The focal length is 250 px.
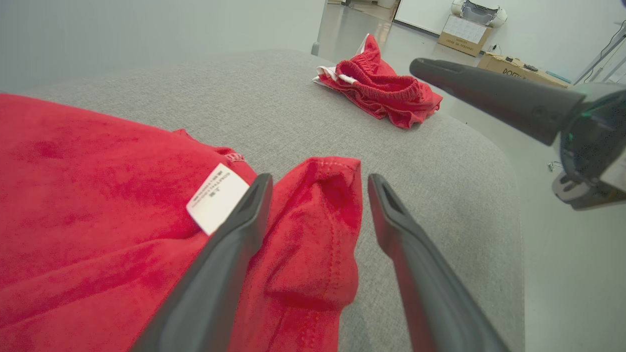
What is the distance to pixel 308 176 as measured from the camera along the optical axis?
0.130m

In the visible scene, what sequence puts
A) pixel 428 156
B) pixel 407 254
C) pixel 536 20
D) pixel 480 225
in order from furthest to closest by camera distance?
pixel 536 20, pixel 428 156, pixel 480 225, pixel 407 254

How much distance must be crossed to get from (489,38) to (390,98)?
11.827 ft

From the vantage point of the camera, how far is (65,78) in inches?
17.81

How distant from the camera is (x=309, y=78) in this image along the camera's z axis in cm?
35.9

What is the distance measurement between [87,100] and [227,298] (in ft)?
0.818

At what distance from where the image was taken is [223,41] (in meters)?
0.686

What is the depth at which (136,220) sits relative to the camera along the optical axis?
4.08 inches

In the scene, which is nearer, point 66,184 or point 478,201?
point 66,184

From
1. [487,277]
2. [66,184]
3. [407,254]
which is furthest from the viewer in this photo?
[487,277]

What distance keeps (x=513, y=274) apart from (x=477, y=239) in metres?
0.039

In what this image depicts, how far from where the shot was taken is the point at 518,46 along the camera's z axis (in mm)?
2719

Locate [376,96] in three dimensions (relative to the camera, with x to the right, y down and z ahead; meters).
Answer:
(0.078, -0.098, 0.295)

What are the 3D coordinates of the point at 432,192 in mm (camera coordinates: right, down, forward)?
(115, 16, 234)

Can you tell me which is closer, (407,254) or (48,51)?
(407,254)

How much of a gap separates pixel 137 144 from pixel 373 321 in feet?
0.503

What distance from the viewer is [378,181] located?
0.100m

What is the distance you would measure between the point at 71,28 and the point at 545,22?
390.8cm

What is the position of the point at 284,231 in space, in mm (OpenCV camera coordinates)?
(-13, 25, 112)

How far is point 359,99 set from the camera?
313mm

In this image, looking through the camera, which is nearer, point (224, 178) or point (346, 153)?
point (224, 178)

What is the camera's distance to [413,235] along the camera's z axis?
76 mm

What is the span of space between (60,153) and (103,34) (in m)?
0.558
